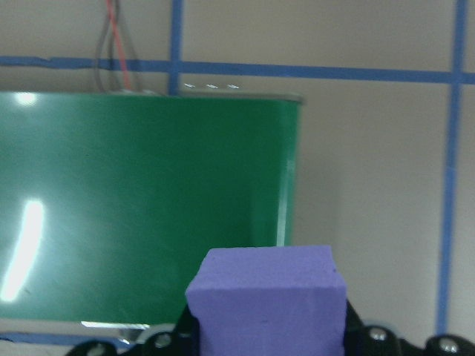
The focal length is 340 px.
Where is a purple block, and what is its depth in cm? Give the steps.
Location: (261, 300)
Endpoints: (188, 301), (345, 301)
Size in pixels = 345 - 188 = 157 px
Physical size ~ 5.5 cm
Depth = focal length * physical size / size in pixels = 340 * 5.5 / 157 = 11.9 cm
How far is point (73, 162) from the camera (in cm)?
22.0
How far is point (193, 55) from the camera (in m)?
0.284
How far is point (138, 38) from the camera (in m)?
0.284
